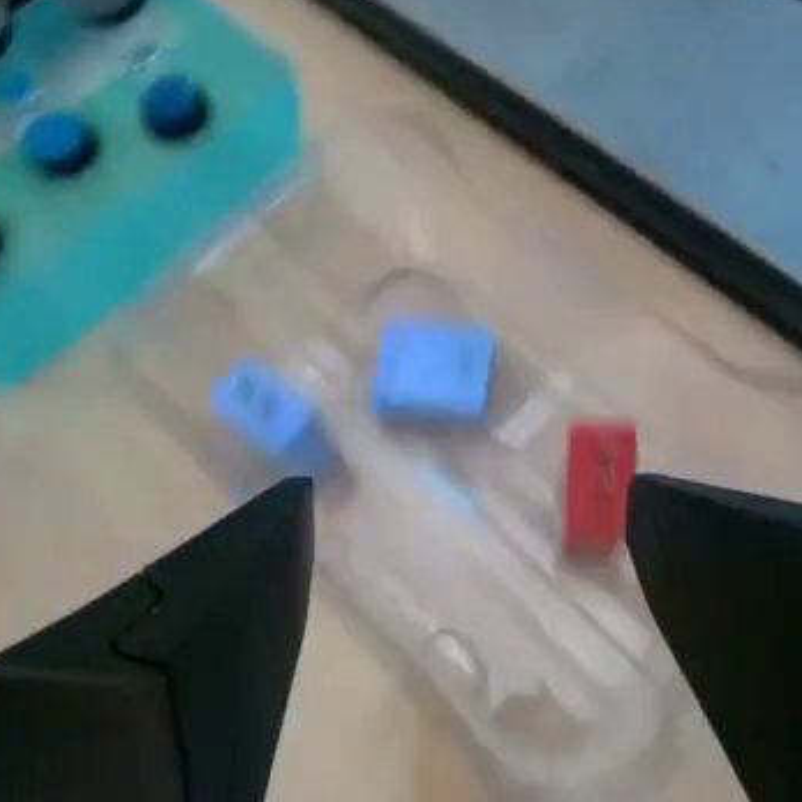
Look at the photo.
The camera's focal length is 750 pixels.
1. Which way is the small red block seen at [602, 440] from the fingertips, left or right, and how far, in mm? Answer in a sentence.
The arm's lateral step to align the jaws with the small red block seen at [602, 440] is 67 mm right.
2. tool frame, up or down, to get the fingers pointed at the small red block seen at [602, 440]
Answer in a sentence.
For pointing at the small red block seen at [602, 440], the required vertical shift in the end effector's frame is down.
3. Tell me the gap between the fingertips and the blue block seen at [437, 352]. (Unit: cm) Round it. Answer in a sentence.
The straight-line distance between the gripper tips and the blue block seen at [437, 352] is 26 cm.
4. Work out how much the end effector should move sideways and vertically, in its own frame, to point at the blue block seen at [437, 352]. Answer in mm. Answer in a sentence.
To center the blue block seen at [437, 352] on the tool axis, the gripper moves 2 mm right and 60 mm down.
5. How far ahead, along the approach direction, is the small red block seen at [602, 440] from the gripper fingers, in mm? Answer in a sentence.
In the gripper's forward direction, the gap from the tips to the small red block seen at [602, 440] measures 183 mm.
